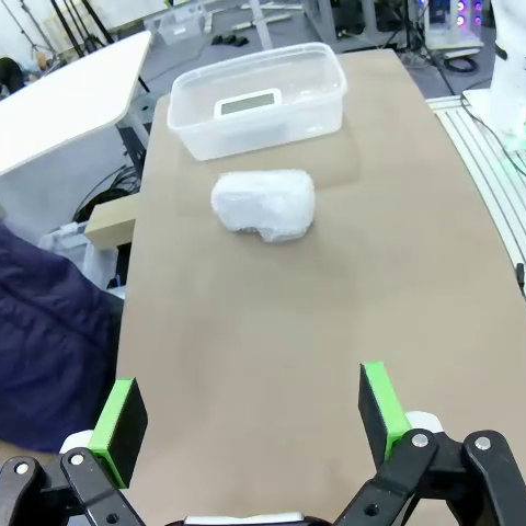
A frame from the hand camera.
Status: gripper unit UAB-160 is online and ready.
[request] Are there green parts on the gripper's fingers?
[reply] Yes, there are.
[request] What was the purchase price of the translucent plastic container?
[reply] The photo does not show the price of the container, so it cannot be determined.
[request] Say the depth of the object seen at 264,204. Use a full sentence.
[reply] The camera is separated from the object seen at 264,204 by 56.1 cm.
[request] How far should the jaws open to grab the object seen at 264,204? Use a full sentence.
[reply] Edge to edge, the object seen at 264,204 spans 10.4 cm.
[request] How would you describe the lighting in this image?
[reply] The scene is brightly lit, with some white surfaces appearing overexposed.
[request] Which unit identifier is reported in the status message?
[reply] UAB-160
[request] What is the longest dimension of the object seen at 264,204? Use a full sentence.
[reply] In the real world, the longest dimension of the object seen at 264,204 is about 15.5 cm.
